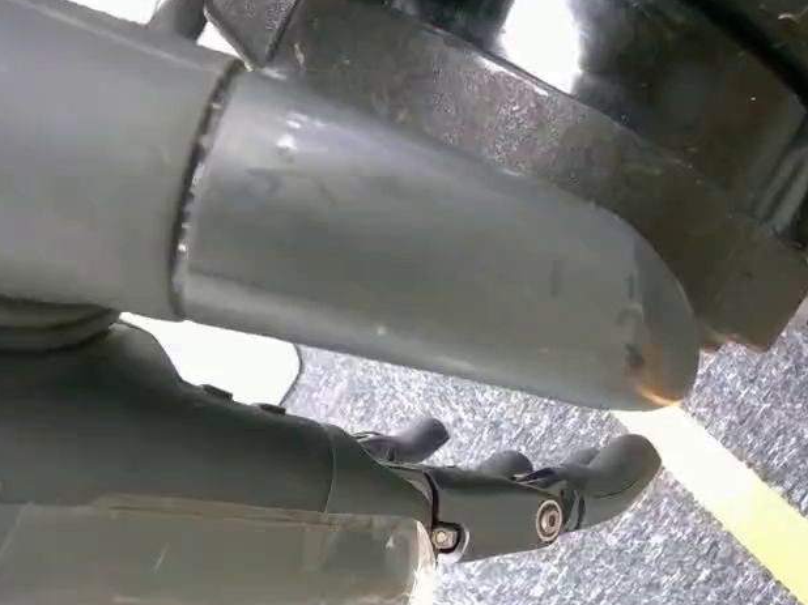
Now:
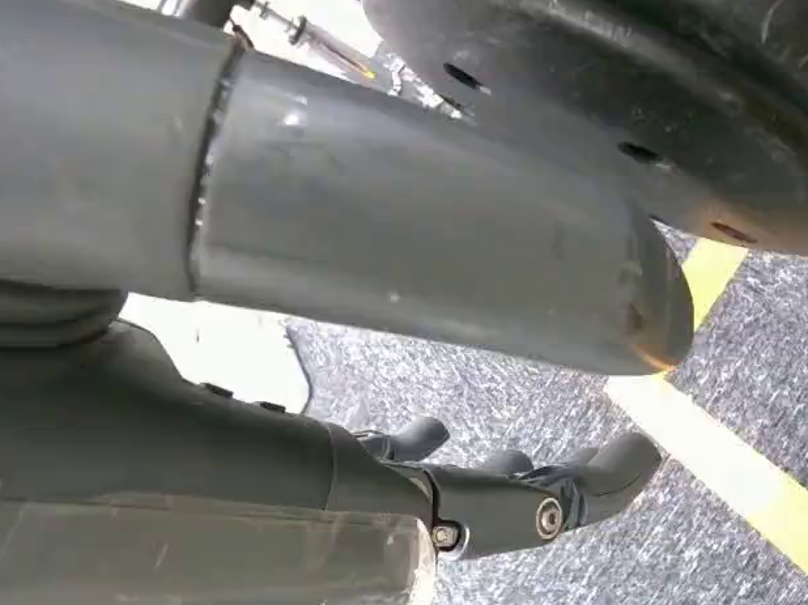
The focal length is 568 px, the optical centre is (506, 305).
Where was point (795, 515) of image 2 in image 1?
[759, 510]
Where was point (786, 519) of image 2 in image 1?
[746, 512]
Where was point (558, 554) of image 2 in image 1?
hidden
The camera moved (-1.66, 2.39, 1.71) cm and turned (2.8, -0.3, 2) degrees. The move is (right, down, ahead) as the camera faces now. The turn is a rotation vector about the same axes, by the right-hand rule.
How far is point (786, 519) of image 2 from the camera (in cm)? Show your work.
Match in image 1: (746, 512)
Lens distortion: small
Corrected for the turn = (746, 512) rotated by (-2.8, 0.3, -2) degrees = (762, 536)
Disparity in x = 762 - 786 = -24 px
Pixels from centre = 762 - 506 = 256 px
Depth = (focal length × move right - pixels from centre × move ahead) / disparity = (568 × (-1.66) - 256 × 1.71) / (-24) = (-942.88 - 437.76) / (-24) = -1380.64 / (-24) = 57.5 cm
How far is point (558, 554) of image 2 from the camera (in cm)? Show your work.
Match in image 1: hidden, so can't triangulate
Depth by eye ≈ 72.5 cm
